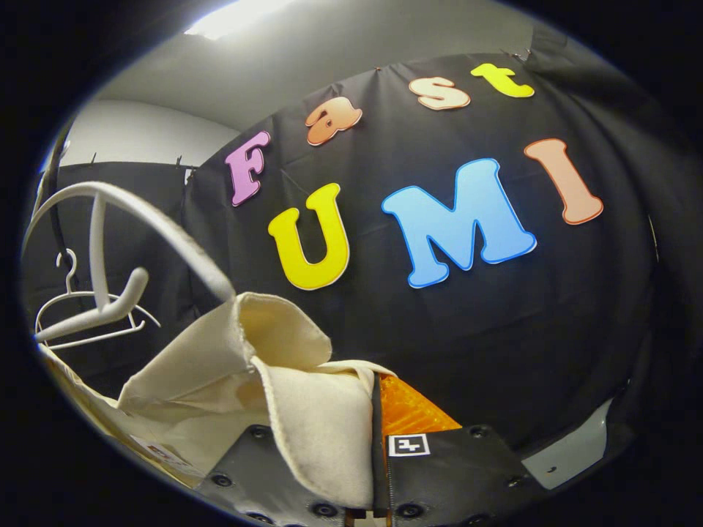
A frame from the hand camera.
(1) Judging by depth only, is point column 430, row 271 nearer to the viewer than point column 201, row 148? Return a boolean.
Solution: true
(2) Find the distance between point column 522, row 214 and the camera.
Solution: about 45.2 cm
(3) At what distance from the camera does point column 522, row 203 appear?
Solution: about 45.0 cm
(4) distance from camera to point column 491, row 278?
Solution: about 48.2 cm
